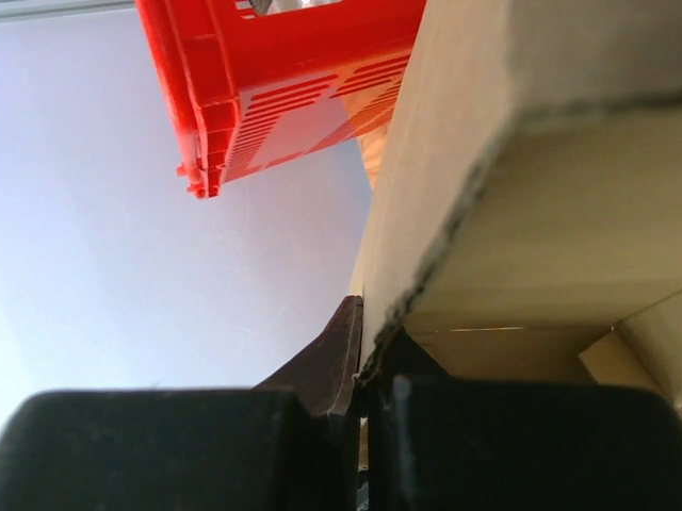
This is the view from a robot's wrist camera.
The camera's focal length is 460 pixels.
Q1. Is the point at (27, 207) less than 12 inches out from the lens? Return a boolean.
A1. False

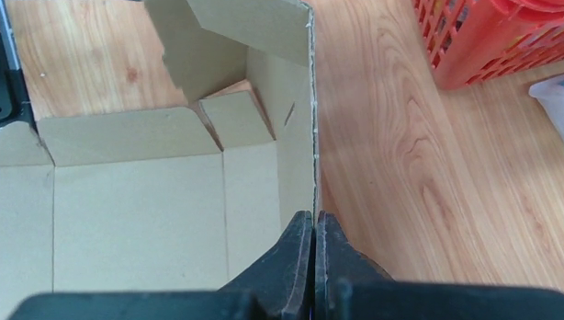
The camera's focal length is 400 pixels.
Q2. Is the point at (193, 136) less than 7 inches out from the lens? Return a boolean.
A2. False

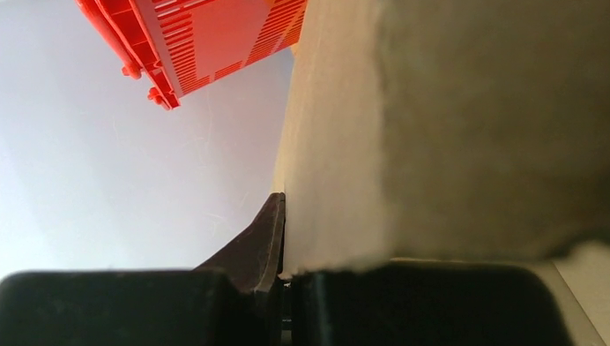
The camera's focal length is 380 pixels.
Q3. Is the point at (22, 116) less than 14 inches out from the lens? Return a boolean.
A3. False

